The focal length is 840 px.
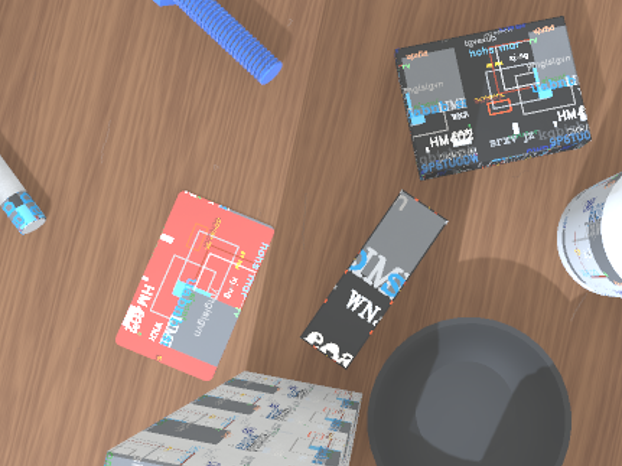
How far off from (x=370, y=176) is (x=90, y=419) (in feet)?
0.621

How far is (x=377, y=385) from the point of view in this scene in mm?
405

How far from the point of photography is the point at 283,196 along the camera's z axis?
0.446m

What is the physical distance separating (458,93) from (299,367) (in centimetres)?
16.2

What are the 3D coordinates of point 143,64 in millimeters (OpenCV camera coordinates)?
(-88, -90, 458)

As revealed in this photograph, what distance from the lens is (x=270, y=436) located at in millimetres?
297

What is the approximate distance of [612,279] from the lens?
34.2 centimetres

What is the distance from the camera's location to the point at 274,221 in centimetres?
44.5

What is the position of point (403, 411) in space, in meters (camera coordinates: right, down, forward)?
(0.047, 0.090, 0.424)

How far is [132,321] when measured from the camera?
1.477 ft

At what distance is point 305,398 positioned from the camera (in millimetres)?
388

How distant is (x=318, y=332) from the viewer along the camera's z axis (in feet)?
1.214

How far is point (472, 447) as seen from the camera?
42.4cm

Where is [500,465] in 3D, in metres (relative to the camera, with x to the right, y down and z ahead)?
(0.095, 0.117, 0.418)

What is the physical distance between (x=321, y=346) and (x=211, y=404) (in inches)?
2.22
